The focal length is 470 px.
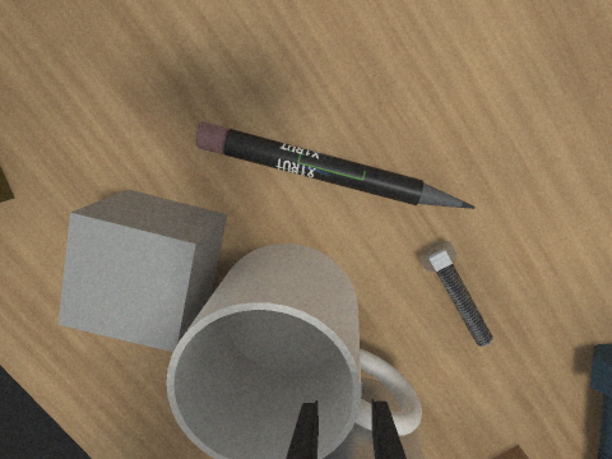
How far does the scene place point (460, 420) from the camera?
0.269 meters

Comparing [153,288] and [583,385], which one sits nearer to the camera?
[153,288]

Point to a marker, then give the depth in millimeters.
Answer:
(321,167), 224 millimeters

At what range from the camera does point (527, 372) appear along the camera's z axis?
25.7 centimetres

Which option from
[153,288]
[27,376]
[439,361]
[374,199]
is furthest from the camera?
[27,376]

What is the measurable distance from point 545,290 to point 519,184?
0.200ft

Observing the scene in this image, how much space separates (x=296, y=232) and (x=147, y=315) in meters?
0.083

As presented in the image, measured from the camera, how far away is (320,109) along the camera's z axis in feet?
0.753

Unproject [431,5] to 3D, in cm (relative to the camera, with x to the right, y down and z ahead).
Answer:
(5.8, -10.4, 21.2)

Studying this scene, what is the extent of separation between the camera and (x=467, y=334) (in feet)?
0.834

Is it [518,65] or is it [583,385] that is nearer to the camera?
[518,65]

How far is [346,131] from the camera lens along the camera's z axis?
0.231 meters

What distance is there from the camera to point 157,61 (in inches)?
9.09

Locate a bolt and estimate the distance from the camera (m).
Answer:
[455,288], 0.235 m

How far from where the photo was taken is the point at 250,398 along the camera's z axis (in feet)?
0.778

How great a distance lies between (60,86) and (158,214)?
8.3 cm

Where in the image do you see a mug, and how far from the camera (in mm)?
(278, 358), 264 mm

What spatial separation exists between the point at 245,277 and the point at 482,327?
128mm

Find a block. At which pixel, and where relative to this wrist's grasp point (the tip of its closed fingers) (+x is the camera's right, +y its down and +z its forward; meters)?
[139,268], offset (-0.083, -0.048, 0.040)

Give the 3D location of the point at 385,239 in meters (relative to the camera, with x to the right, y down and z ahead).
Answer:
(0.042, 0.005, 0.244)

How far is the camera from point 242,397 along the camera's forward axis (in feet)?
0.771
